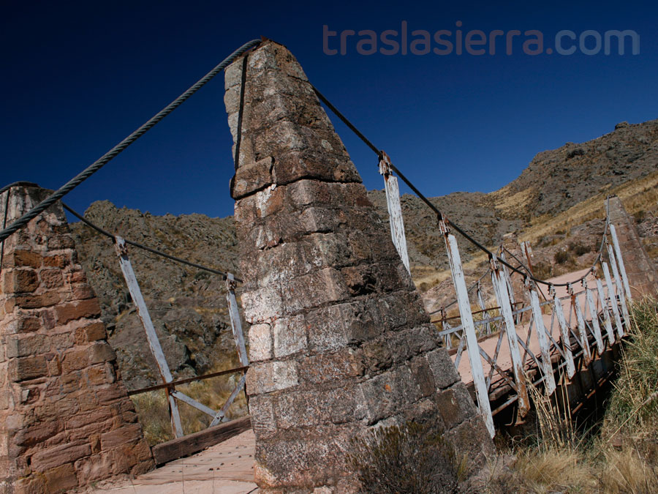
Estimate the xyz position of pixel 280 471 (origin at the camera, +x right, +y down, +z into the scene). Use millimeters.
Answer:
(-281, 1299, 2707)

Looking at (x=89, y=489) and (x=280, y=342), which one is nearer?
(x=280, y=342)

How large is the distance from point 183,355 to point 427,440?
351 inches

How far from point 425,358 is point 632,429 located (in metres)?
3.73

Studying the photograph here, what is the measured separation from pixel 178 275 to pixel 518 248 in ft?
47.3

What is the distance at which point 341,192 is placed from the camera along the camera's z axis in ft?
10.4

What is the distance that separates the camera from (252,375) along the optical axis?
296cm

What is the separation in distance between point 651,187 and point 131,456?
3267 centimetres

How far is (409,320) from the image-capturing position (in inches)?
119

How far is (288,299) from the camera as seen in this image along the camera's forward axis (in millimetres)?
2871

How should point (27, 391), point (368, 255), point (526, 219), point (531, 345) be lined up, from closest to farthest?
point (368, 255), point (27, 391), point (531, 345), point (526, 219)

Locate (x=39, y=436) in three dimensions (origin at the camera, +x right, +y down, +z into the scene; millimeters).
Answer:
(-2664, 1740, 4297)

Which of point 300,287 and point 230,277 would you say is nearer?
point 300,287

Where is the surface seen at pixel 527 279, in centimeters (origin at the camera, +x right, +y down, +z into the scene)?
(259, 43, 611)

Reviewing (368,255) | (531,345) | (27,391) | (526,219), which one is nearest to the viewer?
(368,255)

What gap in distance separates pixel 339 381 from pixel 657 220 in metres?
23.2

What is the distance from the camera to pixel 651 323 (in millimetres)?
8828

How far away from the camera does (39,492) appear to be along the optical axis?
4172mm

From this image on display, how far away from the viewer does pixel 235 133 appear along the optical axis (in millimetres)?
3418

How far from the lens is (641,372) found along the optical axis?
687 cm

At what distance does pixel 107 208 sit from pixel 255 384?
2764 cm

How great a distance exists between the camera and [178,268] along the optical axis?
71.5 ft

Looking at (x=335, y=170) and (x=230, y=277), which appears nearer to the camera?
(x=335, y=170)
